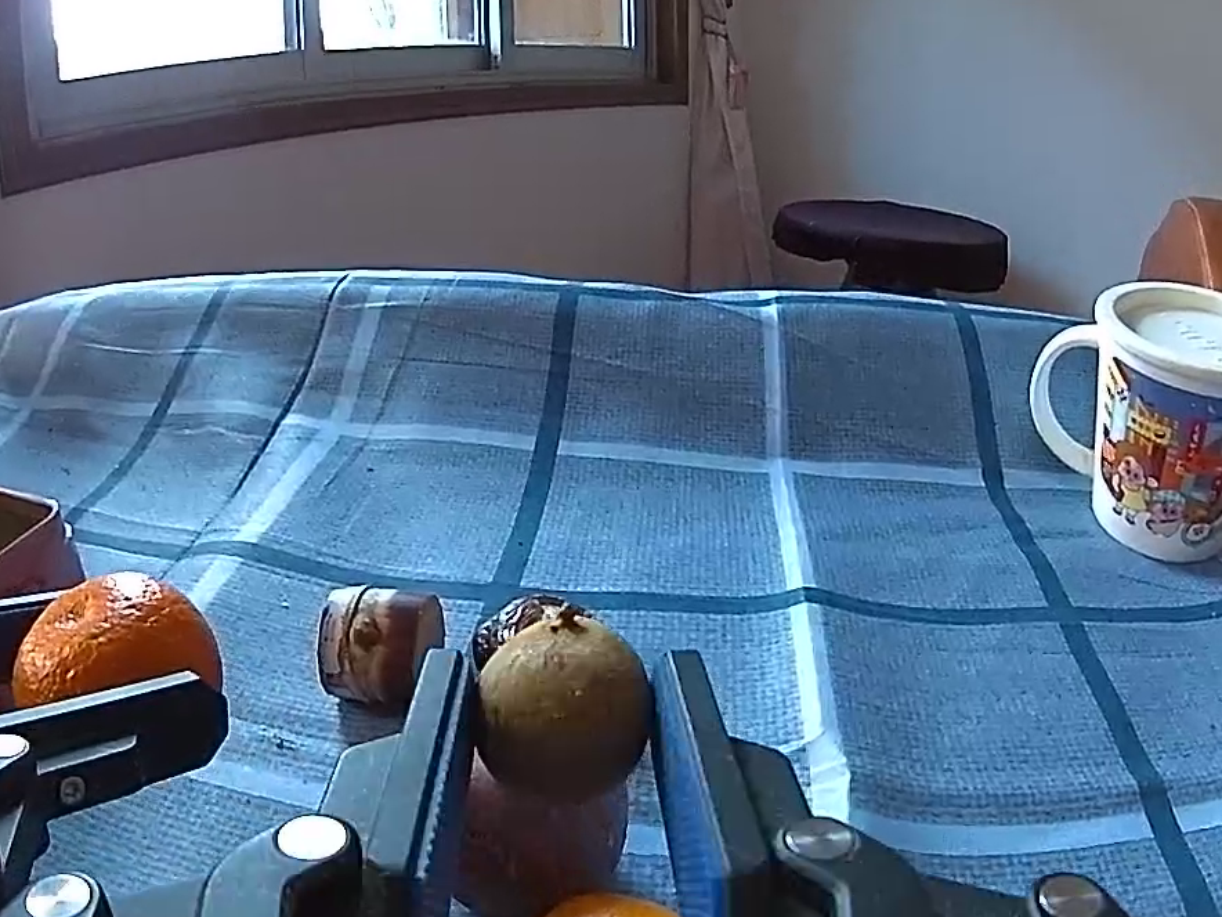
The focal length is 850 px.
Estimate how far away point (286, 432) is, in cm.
39.3
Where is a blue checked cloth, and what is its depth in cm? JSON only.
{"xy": [863, 523], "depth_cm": 32.9}
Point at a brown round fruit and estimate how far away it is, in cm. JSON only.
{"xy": [563, 728], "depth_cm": 10.7}
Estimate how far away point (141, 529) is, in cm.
33.4
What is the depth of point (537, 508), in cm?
34.8
